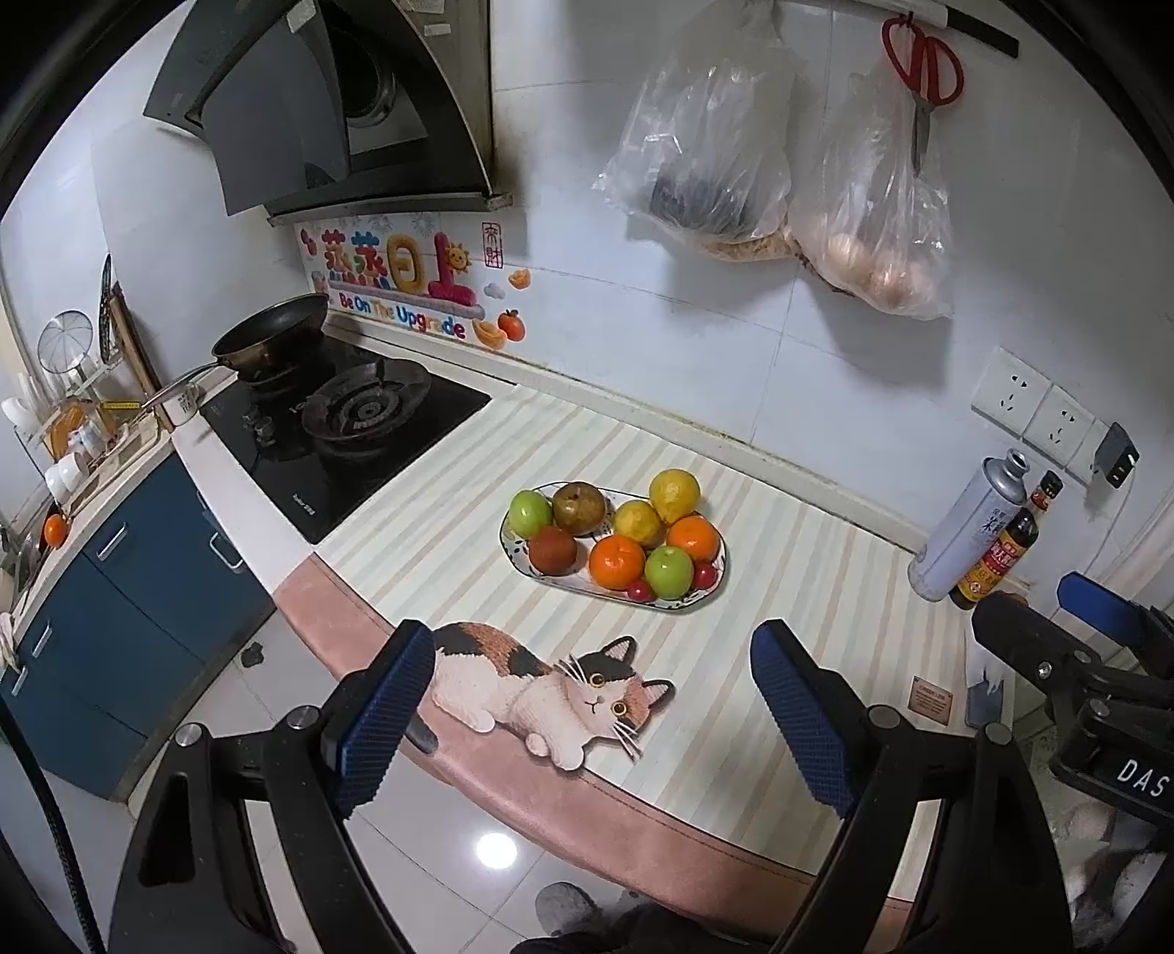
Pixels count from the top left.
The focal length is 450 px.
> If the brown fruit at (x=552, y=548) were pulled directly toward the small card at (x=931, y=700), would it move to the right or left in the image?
right
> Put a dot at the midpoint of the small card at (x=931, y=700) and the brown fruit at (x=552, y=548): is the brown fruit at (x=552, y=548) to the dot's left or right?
left
